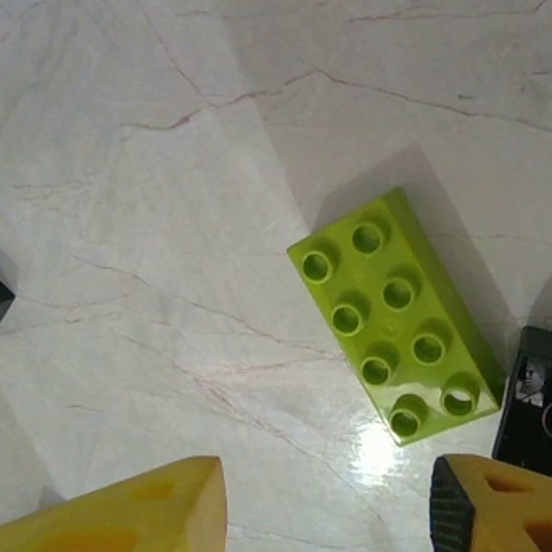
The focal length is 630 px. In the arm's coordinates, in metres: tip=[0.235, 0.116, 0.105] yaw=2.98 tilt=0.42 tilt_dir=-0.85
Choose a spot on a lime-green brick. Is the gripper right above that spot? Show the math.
Lime-green brick: at (391, 313)
Going straight down, the gripper lands at: (422, 332)
Offset right in the image ≈ -0.009 m
Offset up in the image ≈ 0.004 m
Image right, in the arm's axes = (cos(yaw), sin(yaw)) = (cos(2.98), sin(2.98)) = (-0.987, 0.161)
Image up, in the arm's axes = (-sin(yaw), cos(yaw)) = (-0.161, -0.987)
Move = offset right × image right + offset up × image up = -0.009 × (-0.987, 0.161) + 0.004 × (-0.161, -0.987) = (0.008, -0.005) m
Target = tip + move = (0.235, 0.116) + (0.008, -0.005) = (0.243, 0.111) m
Distance to move = √(0.008² + (-0.005)²) = 0.009 m
Lined up (within 0.02 m)? 0.009 < 0.02, so yes
